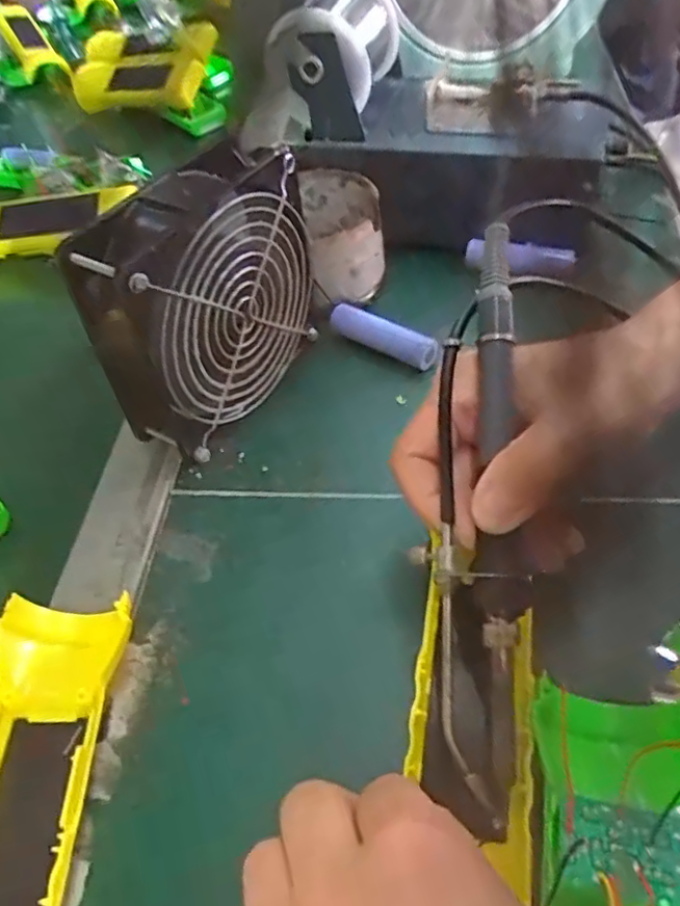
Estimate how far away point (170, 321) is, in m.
0.311
